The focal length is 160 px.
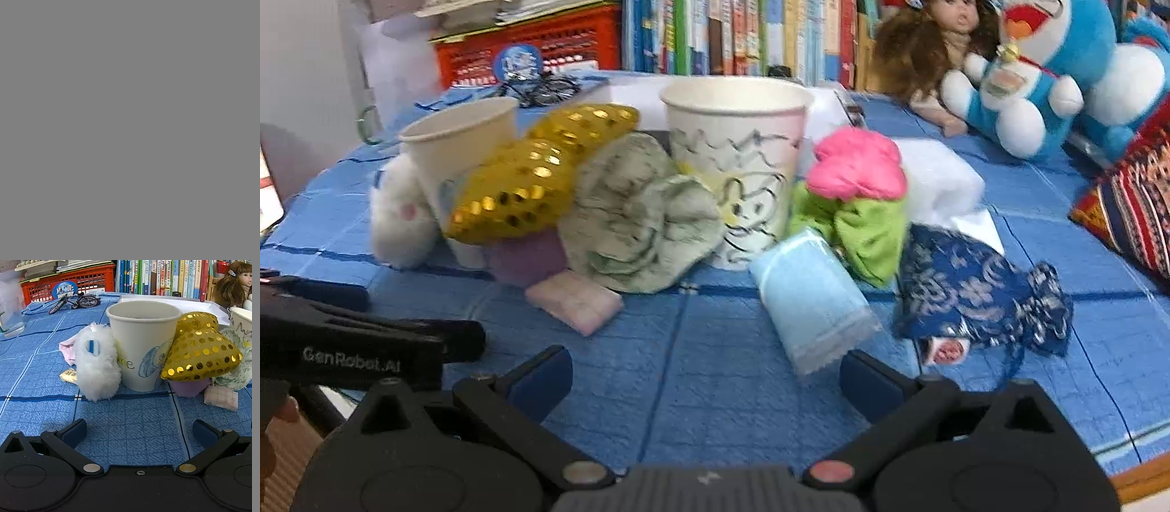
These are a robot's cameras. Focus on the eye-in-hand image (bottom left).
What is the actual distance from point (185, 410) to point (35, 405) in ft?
0.576

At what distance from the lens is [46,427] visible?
15.6 cm

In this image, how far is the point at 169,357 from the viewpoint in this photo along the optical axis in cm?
15.4

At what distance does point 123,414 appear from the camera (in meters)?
0.168

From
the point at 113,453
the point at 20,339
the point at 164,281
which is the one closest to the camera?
the point at 113,453

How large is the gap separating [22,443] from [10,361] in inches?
10.19

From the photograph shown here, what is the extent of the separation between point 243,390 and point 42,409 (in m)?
0.259

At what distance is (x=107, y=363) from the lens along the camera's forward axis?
15.0 cm

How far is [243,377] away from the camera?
175 mm

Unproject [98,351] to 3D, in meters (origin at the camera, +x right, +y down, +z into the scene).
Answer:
(-0.026, -0.031, 0.145)

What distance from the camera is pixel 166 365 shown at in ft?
0.496

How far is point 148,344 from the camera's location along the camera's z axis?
0.146m

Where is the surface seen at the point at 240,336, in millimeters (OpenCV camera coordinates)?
(151, -66, 173)

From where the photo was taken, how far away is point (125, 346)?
0.507ft

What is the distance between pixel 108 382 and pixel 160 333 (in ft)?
0.219

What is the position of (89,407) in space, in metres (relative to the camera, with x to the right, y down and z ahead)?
(-0.040, 0.023, 0.177)

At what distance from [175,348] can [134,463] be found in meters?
0.114

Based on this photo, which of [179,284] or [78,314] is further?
[179,284]

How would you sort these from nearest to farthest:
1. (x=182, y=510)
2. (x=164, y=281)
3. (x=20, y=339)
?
(x=182, y=510)
(x=20, y=339)
(x=164, y=281)

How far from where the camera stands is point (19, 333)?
35.5cm

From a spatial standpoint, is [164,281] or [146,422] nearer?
[146,422]

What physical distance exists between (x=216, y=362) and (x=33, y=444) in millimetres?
152

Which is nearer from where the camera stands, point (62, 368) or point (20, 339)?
point (62, 368)
